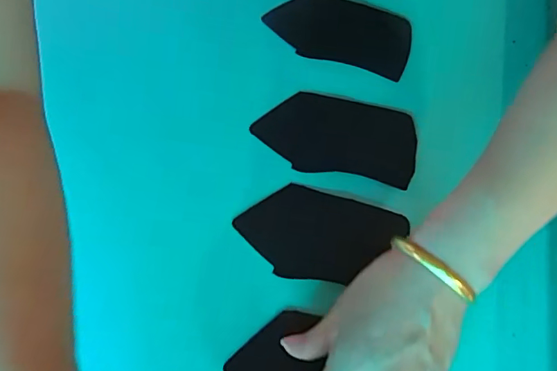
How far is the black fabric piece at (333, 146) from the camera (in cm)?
40.3
